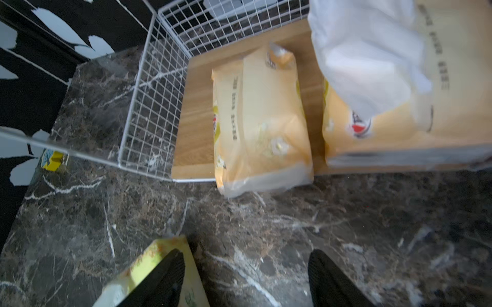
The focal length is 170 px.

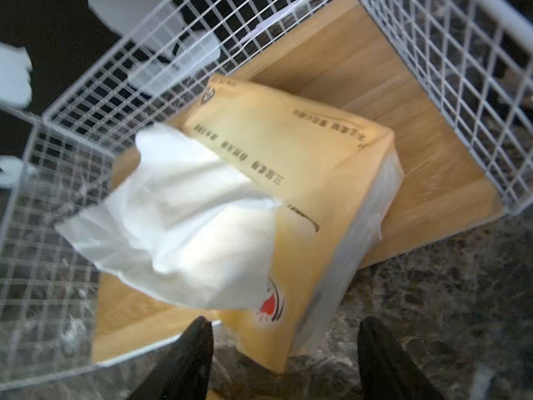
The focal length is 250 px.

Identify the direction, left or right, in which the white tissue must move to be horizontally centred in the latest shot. right
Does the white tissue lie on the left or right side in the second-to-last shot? right
